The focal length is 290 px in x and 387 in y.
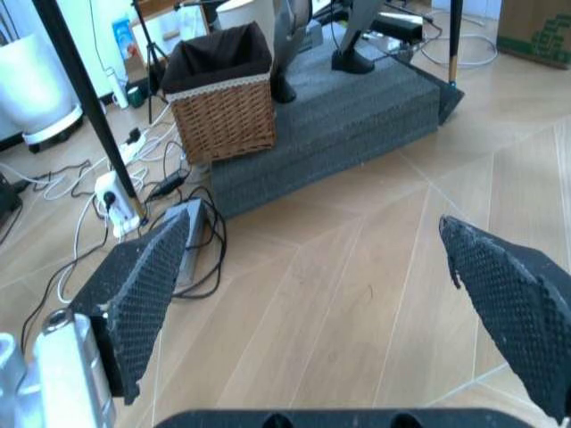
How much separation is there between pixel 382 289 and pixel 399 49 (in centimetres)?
94.8

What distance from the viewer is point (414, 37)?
119.9 cm

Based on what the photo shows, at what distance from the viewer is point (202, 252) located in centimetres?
87.5

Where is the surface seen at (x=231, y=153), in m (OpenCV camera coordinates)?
(-0.165, -0.143, 0.924)

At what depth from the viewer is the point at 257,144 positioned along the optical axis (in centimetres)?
92.5

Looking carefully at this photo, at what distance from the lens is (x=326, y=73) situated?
1221 mm

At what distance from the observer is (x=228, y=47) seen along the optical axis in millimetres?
1138

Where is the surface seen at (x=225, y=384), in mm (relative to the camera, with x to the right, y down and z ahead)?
(-122, 271, 604)

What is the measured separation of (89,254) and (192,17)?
143.0 cm

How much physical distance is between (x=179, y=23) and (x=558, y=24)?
77.28 inches

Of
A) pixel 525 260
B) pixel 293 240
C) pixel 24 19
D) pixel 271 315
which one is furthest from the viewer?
pixel 24 19

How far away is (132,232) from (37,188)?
0.962 m

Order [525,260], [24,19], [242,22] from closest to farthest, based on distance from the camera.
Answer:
[525,260] < [242,22] < [24,19]

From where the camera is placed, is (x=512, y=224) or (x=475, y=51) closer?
(x=512, y=224)

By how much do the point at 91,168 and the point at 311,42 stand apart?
127.3cm

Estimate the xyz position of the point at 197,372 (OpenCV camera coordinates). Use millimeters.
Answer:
(-190, 266, 638)

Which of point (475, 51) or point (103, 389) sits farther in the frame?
point (475, 51)

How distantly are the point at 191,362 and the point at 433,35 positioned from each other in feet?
5.297

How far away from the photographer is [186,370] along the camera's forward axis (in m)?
0.649

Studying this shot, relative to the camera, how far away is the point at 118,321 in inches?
2.82

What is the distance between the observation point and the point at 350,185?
901mm

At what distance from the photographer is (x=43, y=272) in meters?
1.043

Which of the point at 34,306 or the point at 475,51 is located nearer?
the point at 34,306
